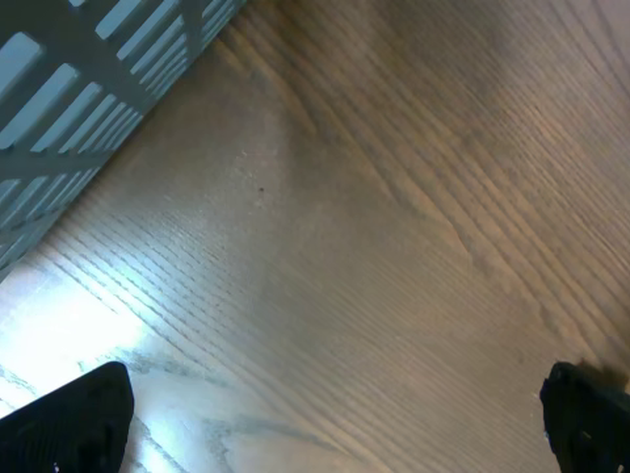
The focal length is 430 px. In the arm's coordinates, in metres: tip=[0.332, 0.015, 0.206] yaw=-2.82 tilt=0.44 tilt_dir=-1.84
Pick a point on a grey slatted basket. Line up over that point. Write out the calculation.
Grey slatted basket: at (43, 74)
Spot straight below the gripper: (254, 255)
Offset right in the image ≈ -0.067 m
Offset up in the image ≈ 0.074 m
Image right, in the arm's axes = (cos(yaw), sin(yaw)) = (cos(-2.82), sin(-2.82)) = (-0.949, -0.316)
Image up, in the arm's axes = (-sin(yaw), cos(yaw)) = (0.316, -0.949)
Move = offset right × image right + offset up × image up = -0.067 × (-0.949, -0.316) + 0.074 × (0.316, -0.949) = (0.087, -0.049) m
Goal = tip + move = (0.332, 0.015) + (0.087, -0.049) = (0.419, -0.034) m
Distance to move = √(0.087² + (-0.049)²) = 0.100 m
Lined up before the move (within 0.02 m)? 0.100 ≥ 0.02, so no
